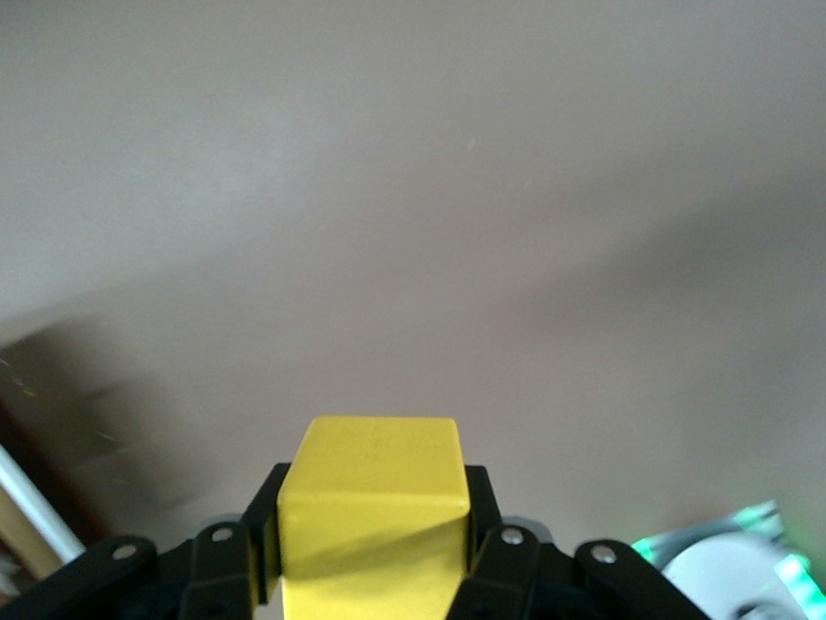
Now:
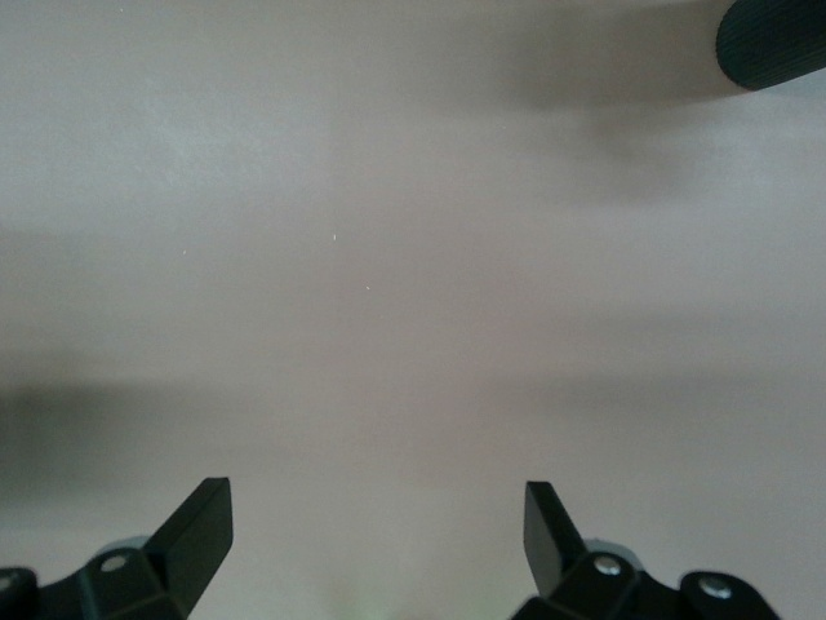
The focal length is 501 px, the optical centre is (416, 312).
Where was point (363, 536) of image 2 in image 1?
[607, 452]
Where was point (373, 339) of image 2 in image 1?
[552, 239]
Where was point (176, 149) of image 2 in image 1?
[270, 120]
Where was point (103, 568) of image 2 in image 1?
on the gripper
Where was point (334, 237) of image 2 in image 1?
[472, 143]
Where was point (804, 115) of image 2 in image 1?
out of view
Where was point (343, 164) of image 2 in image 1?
[454, 56]
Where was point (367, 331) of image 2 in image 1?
[542, 233]
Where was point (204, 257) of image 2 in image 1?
[342, 225]
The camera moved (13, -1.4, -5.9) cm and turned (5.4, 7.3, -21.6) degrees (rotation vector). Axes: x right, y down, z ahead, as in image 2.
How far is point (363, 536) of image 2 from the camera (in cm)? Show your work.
In image 1: (607, 452)
Lens distortion: small
Corrected for the turn = (607, 452) rotated by (-5.4, -7.3, 21.6) degrees = (471, 548)
Parallax in x = 471 - 363 = 108 px
Pixels from centre = 471 - 416 = 55 px
Depth = (focal length * move right - pixels from centre * move ahead) / parallax = (501 * 13 - 55 * (-5.9)) / 108 = (6513 - (-324.5)) / 108 = 6837.5 / 108 = 63.3 cm
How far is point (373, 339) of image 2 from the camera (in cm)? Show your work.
In image 1: (552, 239)
Lens distortion: small
Corrected for the turn = (552, 239) rotated by (-5.4, -7.3, 21.6) degrees = (494, 329)
Parallax in x = 494 - 373 = 121 px
Pixels from centre = 494 - 416 = 78 px
Depth = (focal length * move right - pixels from centre * move ahead) / parallax = (501 * 13 - 78 * (-5.9)) / 121 = (6513 - (-460.2)) / 121 = 6973.2 / 121 = 57.6 cm
